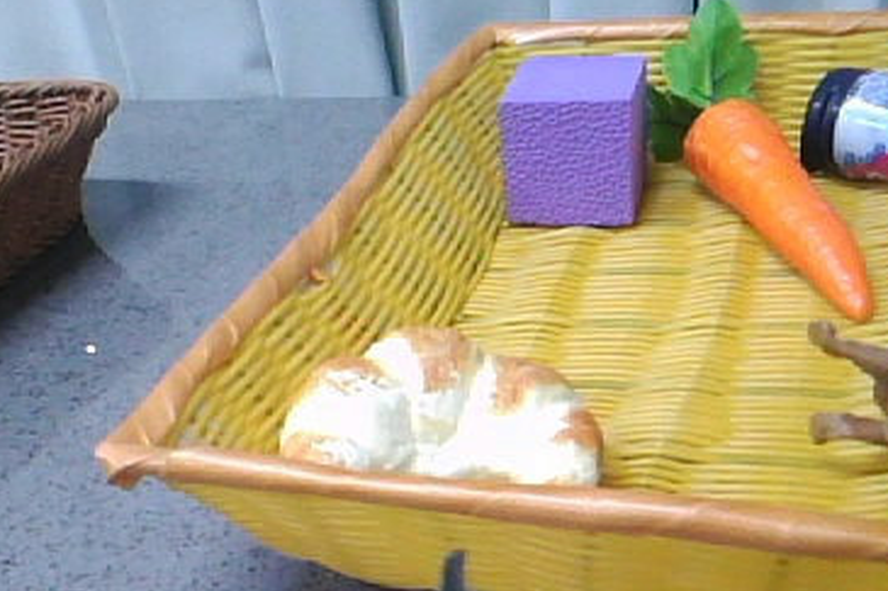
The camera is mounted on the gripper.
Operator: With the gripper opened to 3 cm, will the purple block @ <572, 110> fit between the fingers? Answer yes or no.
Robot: No
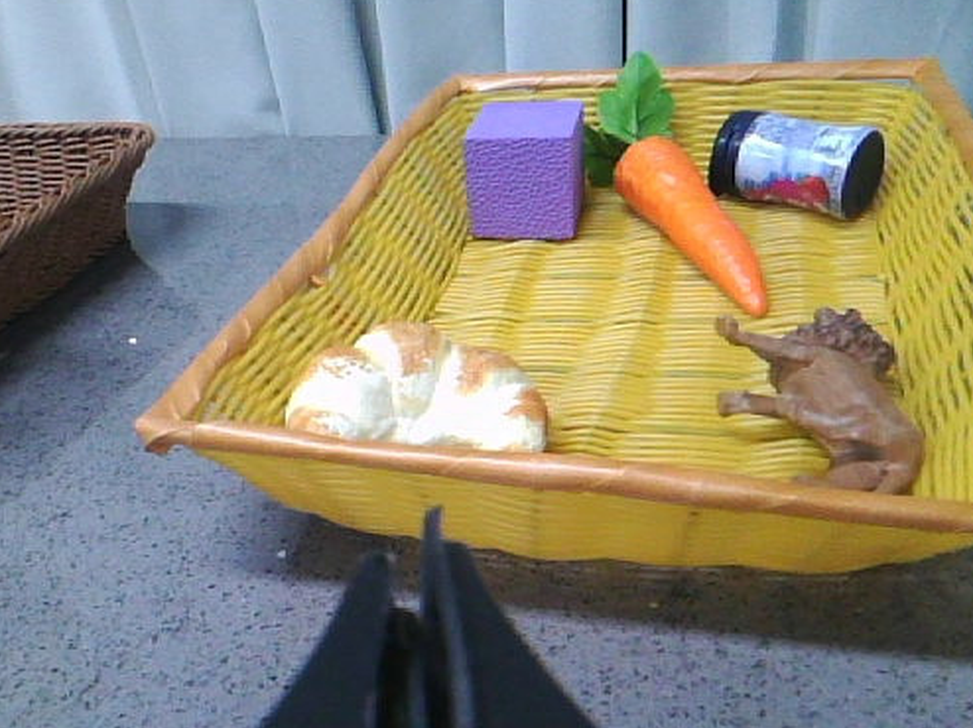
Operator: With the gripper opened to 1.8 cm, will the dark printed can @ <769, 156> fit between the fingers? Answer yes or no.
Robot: No
